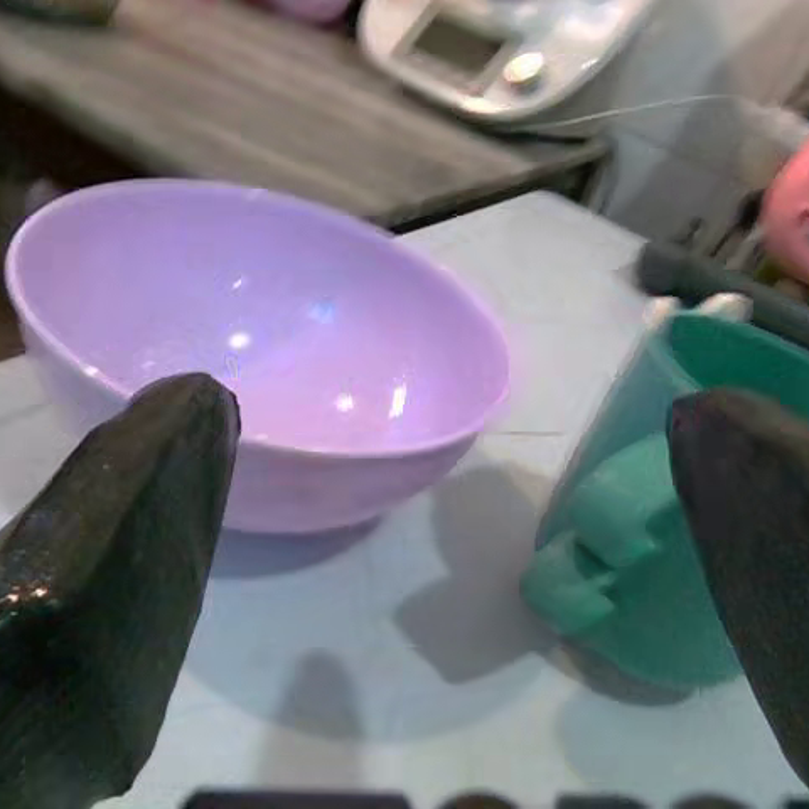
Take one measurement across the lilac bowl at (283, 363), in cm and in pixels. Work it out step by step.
Real size ≈ 13.2 cm
Edges: (43, 209), (448, 470)
Size in the image = √((448 − 43)² + (470 − 209)²) = 482 px
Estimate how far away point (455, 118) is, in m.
0.792
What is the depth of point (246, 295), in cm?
25.3
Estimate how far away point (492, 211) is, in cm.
57.6
